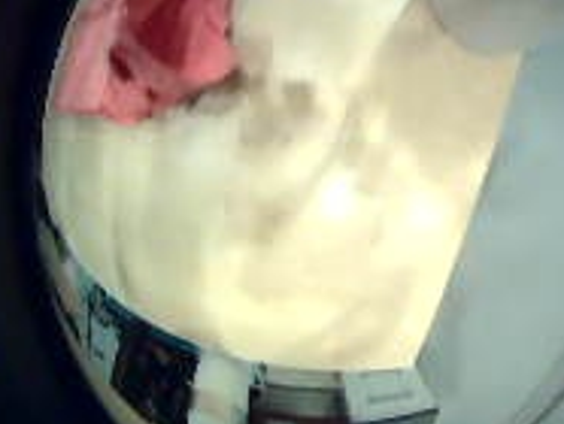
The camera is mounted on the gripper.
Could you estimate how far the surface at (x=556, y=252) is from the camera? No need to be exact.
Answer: 31 cm.
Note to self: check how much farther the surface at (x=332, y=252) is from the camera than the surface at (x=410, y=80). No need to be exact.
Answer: 9 cm.
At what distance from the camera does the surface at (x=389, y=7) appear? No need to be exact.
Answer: 18 cm.
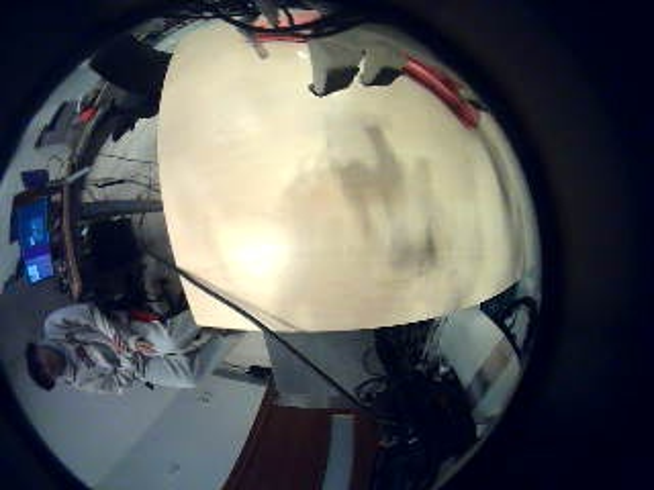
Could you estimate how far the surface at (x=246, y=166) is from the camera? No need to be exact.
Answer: 13 cm.
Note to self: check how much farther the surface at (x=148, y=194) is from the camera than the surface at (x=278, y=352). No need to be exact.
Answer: 69 cm.
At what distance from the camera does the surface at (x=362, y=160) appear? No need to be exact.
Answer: 10 cm.
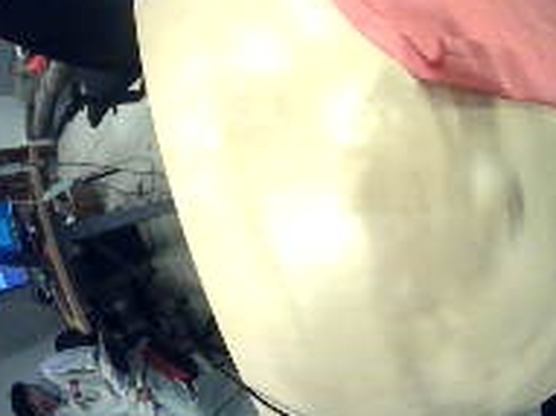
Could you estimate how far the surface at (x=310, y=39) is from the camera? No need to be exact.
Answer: 14 cm.
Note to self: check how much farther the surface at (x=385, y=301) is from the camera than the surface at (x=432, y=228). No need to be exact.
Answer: 2 cm.
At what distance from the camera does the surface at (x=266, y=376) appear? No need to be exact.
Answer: 23 cm.
